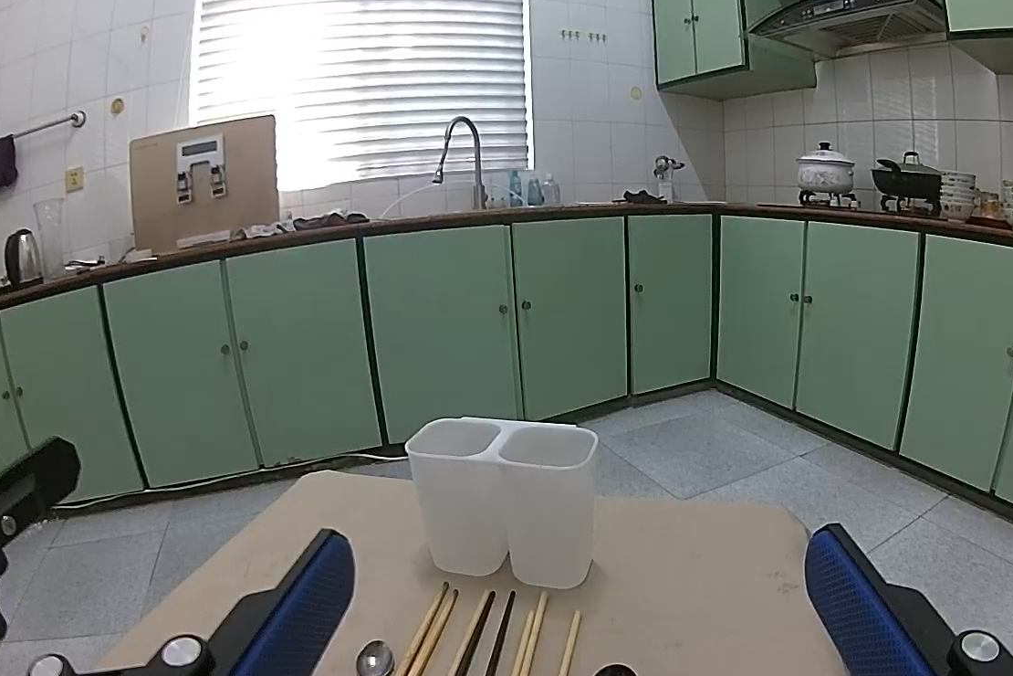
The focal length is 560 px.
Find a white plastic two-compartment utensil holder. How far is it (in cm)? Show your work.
Pixel: (500, 488)
Edges: (417, 494), (594, 509)
Size in pixels = √((594 - 417)² + (509 - 494)²) = 178 px
Physical size ≈ 14.4 cm
Depth = focal length · physical size / size in pixels = 560 · 14.4 / 178 = 45.3 cm
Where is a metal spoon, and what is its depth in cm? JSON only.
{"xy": [374, 660], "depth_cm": 35.6}
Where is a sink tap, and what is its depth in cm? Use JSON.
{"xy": [465, 121], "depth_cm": 198.8}
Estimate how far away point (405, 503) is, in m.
0.59
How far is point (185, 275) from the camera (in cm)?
135.4
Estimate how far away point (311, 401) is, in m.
1.64
